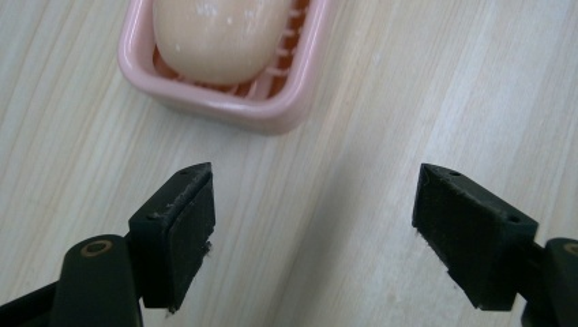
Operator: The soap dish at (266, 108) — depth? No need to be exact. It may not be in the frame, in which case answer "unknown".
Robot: 5 inches
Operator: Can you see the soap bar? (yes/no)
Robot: yes
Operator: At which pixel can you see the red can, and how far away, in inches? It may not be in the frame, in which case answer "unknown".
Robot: unknown
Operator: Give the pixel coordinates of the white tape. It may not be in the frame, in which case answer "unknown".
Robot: unknown
